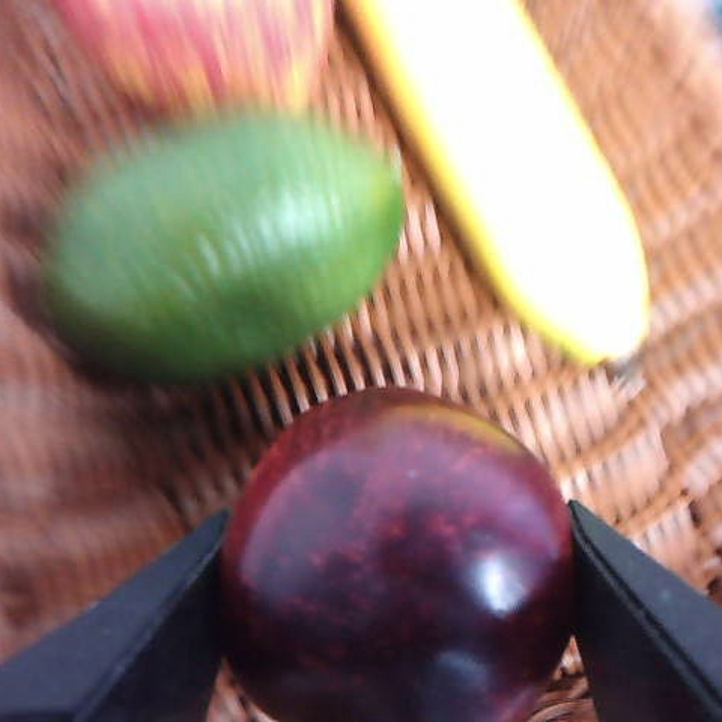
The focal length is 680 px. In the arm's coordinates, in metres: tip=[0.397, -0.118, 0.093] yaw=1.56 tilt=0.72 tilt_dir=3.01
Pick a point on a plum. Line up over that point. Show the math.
Plum: at (397, 557)
Where the gripper would land: (406, 525)
Gap right in the image: about -0.005 m
Gap up in the image: about -0.008 m
Image right, in the arm's axes = (cos(yaw), sin(yaw)) = (cos(1.56), sin(1.56)) = (0.011, 1.000)
Image up, in the arm's axes = (-sin(yaw), cos(yaw)) = (-1.000, 0.011)
Move = gap right * image right + gap up * image up = -0.005 * (0.011, 1.000) + (-0.008) * (-1.000, 0.011) = (0.008, -0.005) m
Goal = tip + move = (0.397, -0.118) + (0.008, -0.005) = (0.405, -0.123) m
Length of the move = sqrt(0.008^2 + (-0.005)^2) = 0.009 m
Lined up to begin with (within 0.02 m)? 0.009 < 0.02, so yes
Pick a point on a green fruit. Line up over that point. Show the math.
Green fruit: at (224, 241)
Where the gripper would land: (406, 525)
Gap right in the image: about -0.037 m
Gap up in the image: about 0.057 m
Image right, in the arm's axes = (cos(yaw), sin(yaw)) = (cos(1.56), sin(1.56)) = (0.011, 1.000)
Image up, in the arm's axes = (-sin(yaw), cos(yaw)) = (-1.000, 0.011)
Move = gap right * image right + gap up * image up = -0.037 * (0.011, 1.000) + 0.057 * (-1.000, 0.011) = (-0.057, -0.036) m
Goal = tip + move = (0.397, -0.118) + (-0.057, -0.036) = (0.340, -0.154) m
Length of the move = sqrt((-0.057)^2 + (-0.036)^2) = 0.067 m
Lined up to begin with (within 0.02 m)? 0.067 >= 0.02, so no
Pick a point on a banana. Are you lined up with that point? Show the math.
Banana: at (510, 181)
Where the gripper would land: (406, 525)
Gap right in the image: about 0.028 m
Gap up in the image: about 0.084 m
Image right, in the arm's axes = (cos(yaw), sin(yaw)) = (cos(1.56), sin(1.56)) = (0.011, 1.000)
Image up, in the arm's axes = (-sin(yaw), cos(yaw)) = (-1.000, 0.011)
Move = gap right * image right + gap up * image up = 0.028 * (0.011, 1.000) + 0.084 * (-1.000, 0.011) = (-0.084, 0.029) m
Goal = tip + move = (0.397, -0.118) + (-0.084, 0.029) = (0.313, -0.089) m
Length of the move = sqrt((-0.084)^2 + 0.029^2) = 0.089 m
Lined up (within 0.02 m)? 0.089 >= 0.02, so no
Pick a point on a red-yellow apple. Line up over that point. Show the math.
Red-yellow apple: at (194, 45)
Where the gripper would land: (406, 525)
Gap right in the image: about -0.046 m
Gap up in the image: about 0.104 m
Image right, in the arm's axes = (cos(yaw), sin(yaw)) = (cos(1.56), sin(1.56)) = (0.011, 1.000)
Image up, in the arm's axes = (-sin(yaw), cos(yaw)) = (-1.000, 0.011)
Move = gap right * image right + gap up * image up = -0.046 * (0.011, 1.000) + 0.104 * (-1.000, 0.011) = (-0.105, -0.045) m
Goal = tip + move = (0.397, -0.118) + (-0.105, -0.045) = (0.292, -0.163) m
Length of the move = sqrt((-0.105)^2 + (-0.045)^2) = 0.114 m
Lined up to begin with (within 0.02 m)? 0.114 >= 0.02, so no
